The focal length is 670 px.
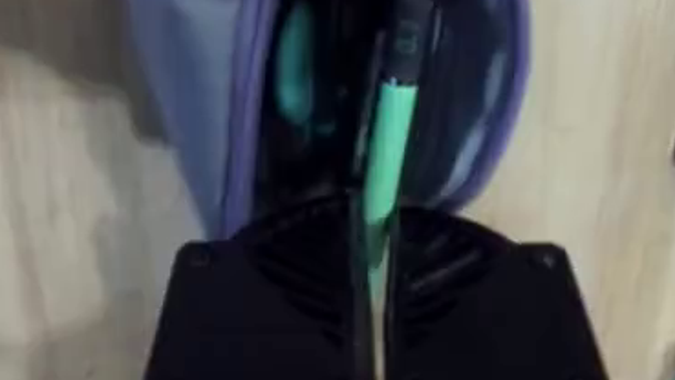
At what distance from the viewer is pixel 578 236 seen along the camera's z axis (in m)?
0.341

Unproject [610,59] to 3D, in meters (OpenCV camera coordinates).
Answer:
(0.129, -0.062, 0.310)

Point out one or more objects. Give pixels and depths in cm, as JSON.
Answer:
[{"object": "green pen", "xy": [388, 128], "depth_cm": 17.6}]

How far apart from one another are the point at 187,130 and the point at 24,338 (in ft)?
0.410

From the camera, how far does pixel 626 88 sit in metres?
0.319

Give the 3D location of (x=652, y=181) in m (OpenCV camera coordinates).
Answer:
(0.165, -0.004, 0.344)

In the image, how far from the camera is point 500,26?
0.187 meters

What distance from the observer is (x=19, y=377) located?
268 mm

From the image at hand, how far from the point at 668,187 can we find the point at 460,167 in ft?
0.657

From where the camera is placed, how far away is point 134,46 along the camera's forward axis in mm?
240

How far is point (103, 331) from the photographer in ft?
0.896

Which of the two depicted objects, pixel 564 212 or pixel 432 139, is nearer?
pixel 432 139

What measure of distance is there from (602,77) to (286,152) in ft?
0.554

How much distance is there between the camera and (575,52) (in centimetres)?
30.2

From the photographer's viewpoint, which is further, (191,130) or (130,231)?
(130,231)

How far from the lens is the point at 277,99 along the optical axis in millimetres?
225

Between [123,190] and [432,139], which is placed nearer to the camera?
[432,139]

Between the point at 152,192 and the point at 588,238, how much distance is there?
21.8 centimetres
